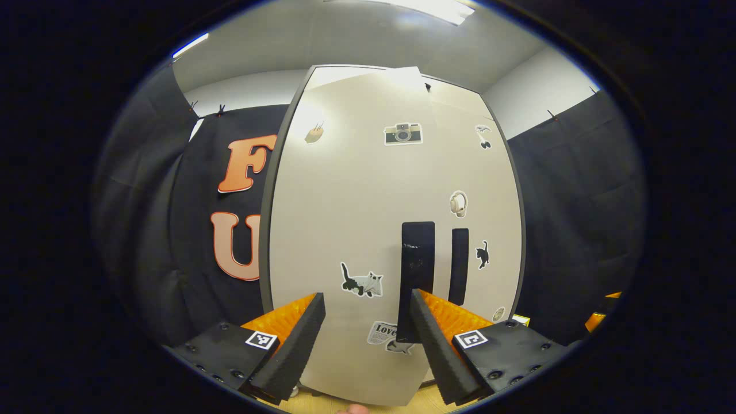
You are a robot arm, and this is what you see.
Could you check which is nearer to the camera, the point at x=248, y=328 or the point at x=317, y=113?
The point at x=248, y=328.
